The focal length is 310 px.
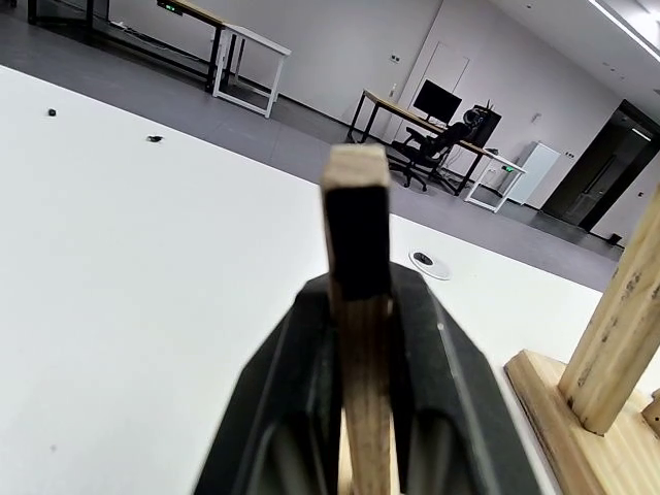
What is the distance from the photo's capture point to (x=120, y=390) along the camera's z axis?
0.157 m

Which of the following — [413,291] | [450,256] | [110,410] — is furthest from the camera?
[450,256]

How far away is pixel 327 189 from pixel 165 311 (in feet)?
0.626

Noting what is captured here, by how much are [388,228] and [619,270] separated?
0.793 feet

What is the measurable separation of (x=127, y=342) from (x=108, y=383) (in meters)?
0.026

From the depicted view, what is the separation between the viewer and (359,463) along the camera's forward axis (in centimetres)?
9.5

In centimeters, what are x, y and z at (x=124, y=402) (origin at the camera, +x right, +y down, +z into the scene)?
(-10.6, 6.8, 15.3)

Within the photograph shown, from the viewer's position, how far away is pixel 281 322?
0.227ft

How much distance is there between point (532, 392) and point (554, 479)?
62 millimetres

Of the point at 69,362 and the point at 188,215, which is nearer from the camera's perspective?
the point at 69,362

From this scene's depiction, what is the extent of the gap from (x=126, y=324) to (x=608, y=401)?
0.321 metres

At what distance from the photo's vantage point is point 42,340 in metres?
0.160

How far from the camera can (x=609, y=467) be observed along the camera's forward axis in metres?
0.202

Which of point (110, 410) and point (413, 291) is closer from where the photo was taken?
point (413, 291)

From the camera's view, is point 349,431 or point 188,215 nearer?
point 349,431

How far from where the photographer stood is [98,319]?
0.183m

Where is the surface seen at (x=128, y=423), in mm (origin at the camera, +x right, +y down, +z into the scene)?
(-100, 75, 146)

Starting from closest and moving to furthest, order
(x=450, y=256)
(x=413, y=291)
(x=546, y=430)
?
1. (x=413, y=291)
2. (x=546, y=430)
3. (x=450, y=256)

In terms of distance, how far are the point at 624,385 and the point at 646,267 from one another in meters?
0.081

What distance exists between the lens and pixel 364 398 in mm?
82

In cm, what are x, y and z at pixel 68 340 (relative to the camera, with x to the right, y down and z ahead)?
(-14.5, 4.1, 16.6)

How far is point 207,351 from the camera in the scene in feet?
0.636

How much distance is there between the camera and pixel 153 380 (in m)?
0.167
